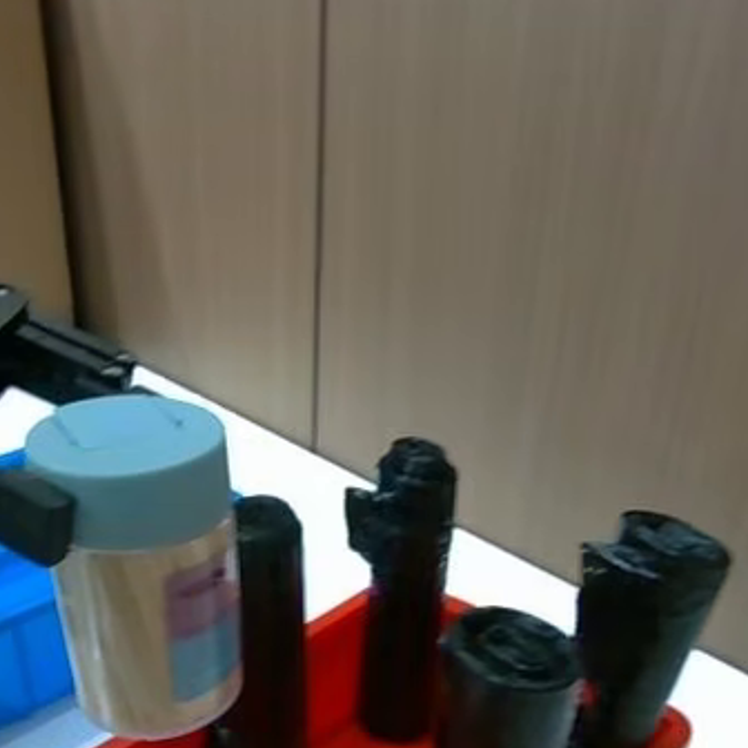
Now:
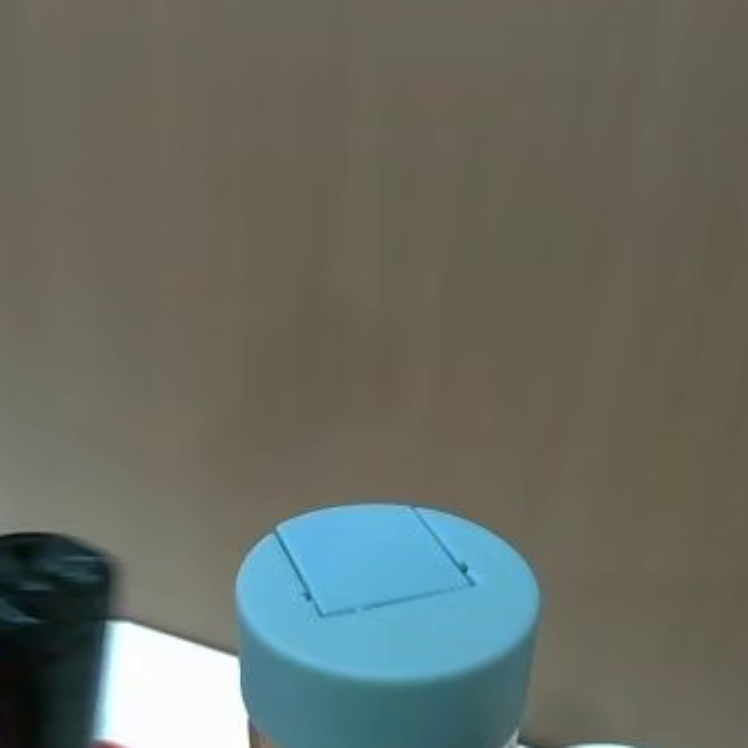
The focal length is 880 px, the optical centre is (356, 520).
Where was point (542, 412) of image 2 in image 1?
out of view
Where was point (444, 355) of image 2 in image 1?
out of view
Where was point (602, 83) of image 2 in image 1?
out of view
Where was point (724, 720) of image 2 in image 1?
out of view
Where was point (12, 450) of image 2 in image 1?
[546, 443]
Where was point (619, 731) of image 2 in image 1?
out of view
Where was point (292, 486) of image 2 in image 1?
out of view
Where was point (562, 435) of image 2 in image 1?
out of view
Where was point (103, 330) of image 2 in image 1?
[664, 351]
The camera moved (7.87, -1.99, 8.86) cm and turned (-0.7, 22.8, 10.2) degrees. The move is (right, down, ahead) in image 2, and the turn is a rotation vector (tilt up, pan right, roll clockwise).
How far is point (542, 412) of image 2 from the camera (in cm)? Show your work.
Match in image 1: out of view, so can't triangulate
Depth by eye: about 37.8 cm
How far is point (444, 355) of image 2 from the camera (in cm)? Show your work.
Match in image 1: out of view, so can't triangulate
Depth by eye: about 38.5 cm
